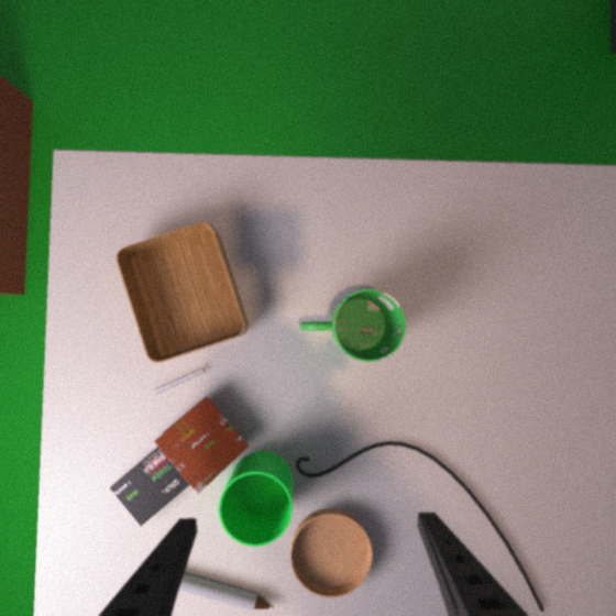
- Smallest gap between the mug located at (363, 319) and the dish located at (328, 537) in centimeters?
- approx. 18.5 centimeters
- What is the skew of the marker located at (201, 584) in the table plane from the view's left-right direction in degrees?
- approx. 16°
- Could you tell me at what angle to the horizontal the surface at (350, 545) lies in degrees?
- approx. 0°
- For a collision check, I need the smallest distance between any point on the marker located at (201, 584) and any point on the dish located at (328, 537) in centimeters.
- approx. 4.4 centimeters
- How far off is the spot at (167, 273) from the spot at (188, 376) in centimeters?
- approx. 12.7 centimeters
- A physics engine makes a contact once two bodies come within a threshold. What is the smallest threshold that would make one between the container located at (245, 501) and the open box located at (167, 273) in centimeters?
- approx. 13.6 centimeters
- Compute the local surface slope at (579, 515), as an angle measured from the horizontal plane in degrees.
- approx. 0°
